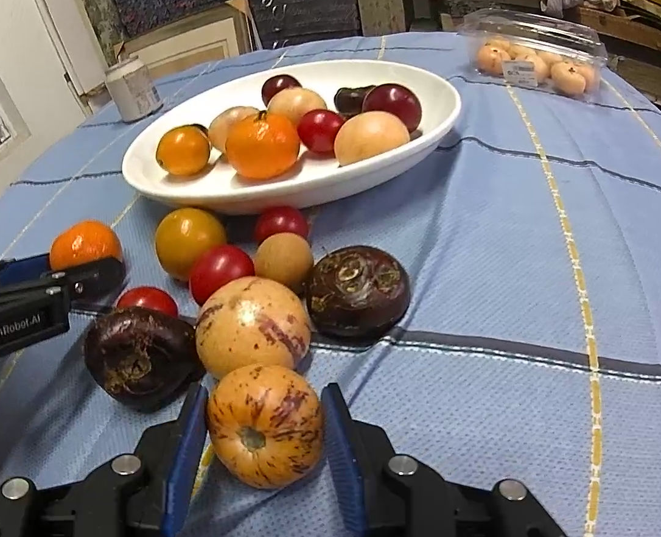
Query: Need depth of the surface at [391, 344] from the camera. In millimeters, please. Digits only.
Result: 150
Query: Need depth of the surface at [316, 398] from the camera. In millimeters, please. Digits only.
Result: 109
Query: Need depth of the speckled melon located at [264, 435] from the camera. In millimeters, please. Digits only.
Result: 98
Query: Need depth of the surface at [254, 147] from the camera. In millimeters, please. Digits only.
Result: 214
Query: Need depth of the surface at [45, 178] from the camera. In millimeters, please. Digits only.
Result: 377
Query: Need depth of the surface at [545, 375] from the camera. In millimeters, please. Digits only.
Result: 128
